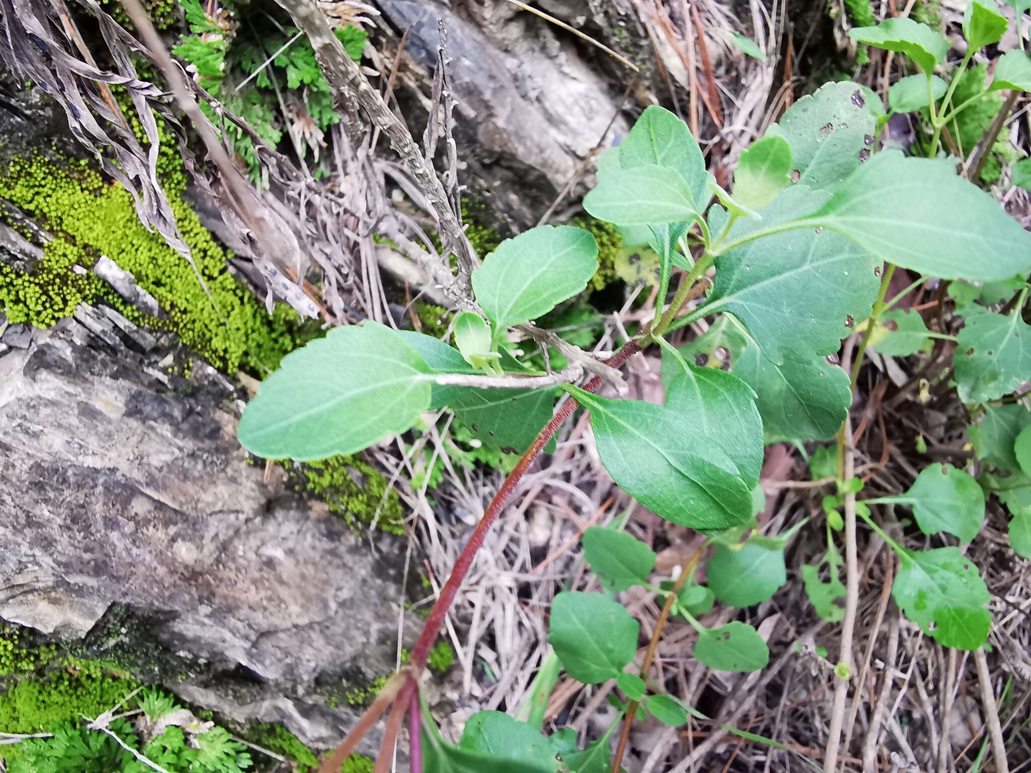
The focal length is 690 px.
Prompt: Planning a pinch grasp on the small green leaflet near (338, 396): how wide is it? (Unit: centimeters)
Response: Roughly 2.6 cm.

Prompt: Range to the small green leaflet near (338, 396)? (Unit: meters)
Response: Roughly 0.154 m.

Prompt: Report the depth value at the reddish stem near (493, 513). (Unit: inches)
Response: Roughly 7.4 in.

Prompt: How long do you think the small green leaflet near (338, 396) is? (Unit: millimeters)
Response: Roughly 44 mm.

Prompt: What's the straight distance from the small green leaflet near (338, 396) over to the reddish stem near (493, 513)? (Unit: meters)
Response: Roughly 0.057 m.

